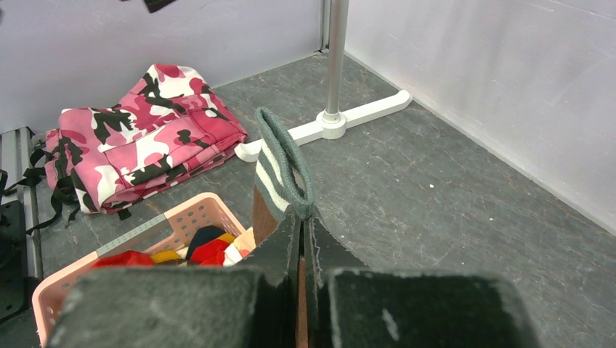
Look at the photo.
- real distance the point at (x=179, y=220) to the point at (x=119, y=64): 440 millimeters
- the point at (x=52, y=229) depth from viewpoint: 465 millimeters
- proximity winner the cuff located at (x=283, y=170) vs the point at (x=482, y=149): the cuff located at (x=283, y=170)
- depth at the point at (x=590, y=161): 467 millimeters
